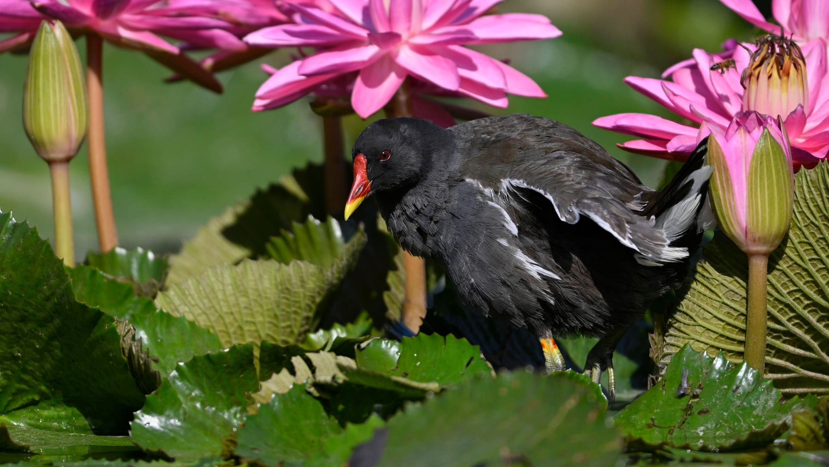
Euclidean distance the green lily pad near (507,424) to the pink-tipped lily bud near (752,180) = 8.2 inches.
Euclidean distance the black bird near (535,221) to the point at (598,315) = 3.1 inches.
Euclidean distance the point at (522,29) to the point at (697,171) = 8.6 inches.
